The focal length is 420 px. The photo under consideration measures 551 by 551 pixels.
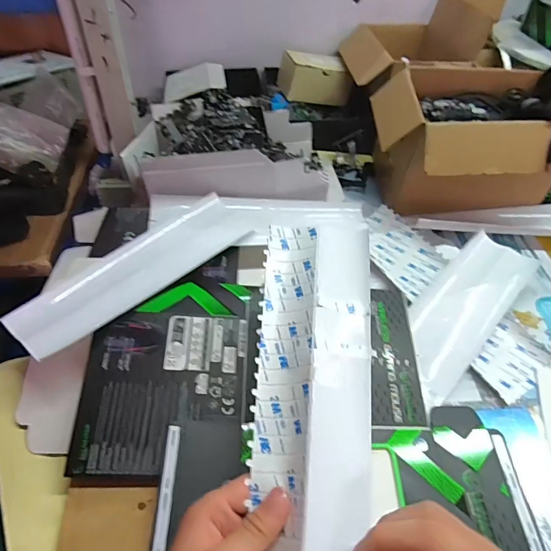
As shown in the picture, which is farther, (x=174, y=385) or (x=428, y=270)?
(x=428, y=270)

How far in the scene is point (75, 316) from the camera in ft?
1.400

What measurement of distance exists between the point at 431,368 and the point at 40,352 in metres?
0.394

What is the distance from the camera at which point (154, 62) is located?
33.24 inches

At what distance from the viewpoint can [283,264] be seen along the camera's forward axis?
1.201ft

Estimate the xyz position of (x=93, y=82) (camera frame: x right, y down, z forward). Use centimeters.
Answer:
(-25.6, -27.1, 59.3)

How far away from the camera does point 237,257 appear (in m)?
0.517

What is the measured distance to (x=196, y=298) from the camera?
462 mm

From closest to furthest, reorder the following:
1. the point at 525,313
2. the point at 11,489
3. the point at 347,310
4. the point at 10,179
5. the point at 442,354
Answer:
the point at 347,310
the point at 11,489
the point at 442,354
the point at 525,313
the point at 10,179

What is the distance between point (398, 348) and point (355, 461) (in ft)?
0.634

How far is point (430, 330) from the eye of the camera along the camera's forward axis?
48.1 centimetres

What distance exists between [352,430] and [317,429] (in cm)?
2.6

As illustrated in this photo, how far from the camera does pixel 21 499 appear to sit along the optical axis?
1.225 ft

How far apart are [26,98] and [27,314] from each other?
1.389ft

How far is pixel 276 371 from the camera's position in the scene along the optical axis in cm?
32.1

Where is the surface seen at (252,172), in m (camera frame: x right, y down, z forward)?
(-0.030, -0.137, 0.565)

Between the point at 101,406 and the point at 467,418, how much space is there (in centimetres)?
35.4

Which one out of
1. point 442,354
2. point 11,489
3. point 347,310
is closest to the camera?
point 347,310

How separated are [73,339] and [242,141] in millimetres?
357

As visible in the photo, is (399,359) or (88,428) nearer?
(88,428)

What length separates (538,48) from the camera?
70.8 cm

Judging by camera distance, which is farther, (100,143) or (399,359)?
(100,143)

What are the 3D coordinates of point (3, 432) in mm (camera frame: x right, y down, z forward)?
(-261, 151, 406)
